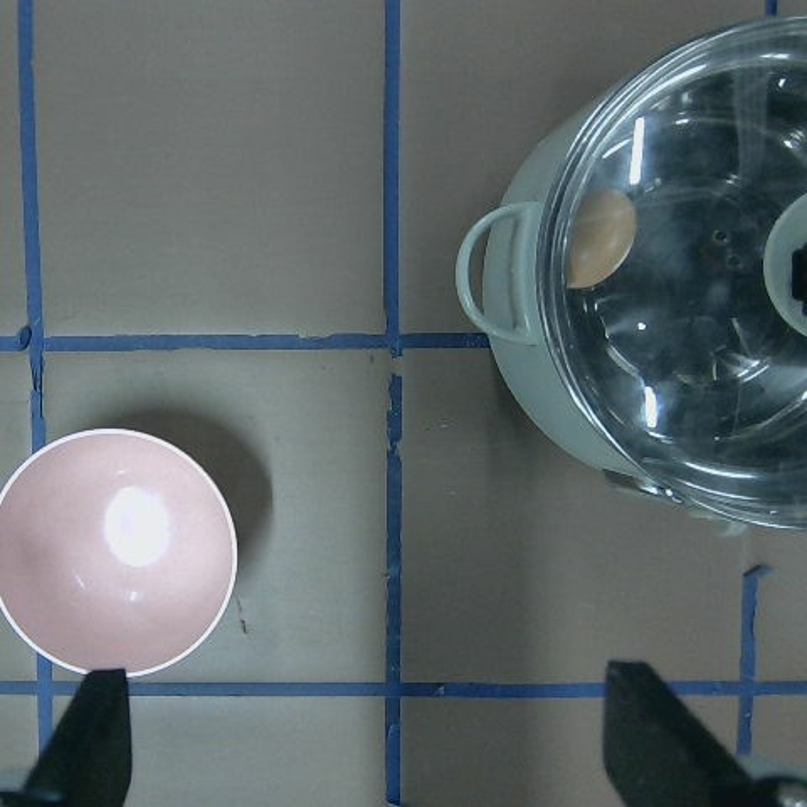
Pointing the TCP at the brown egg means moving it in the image up.
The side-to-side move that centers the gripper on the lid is 21.6 centimeters right.
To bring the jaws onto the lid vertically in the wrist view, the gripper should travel 10.2 centimeters up.
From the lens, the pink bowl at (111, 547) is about 52.2 centimeters away.
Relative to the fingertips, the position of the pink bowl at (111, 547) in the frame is higher.
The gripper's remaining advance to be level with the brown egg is 29.3 centimeters.
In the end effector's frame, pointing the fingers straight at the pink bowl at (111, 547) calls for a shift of 14.2 centimeters left and 7.7 centimeters down.
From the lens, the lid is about 46.7 centimeters away.
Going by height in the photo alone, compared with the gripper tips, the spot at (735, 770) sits lower.
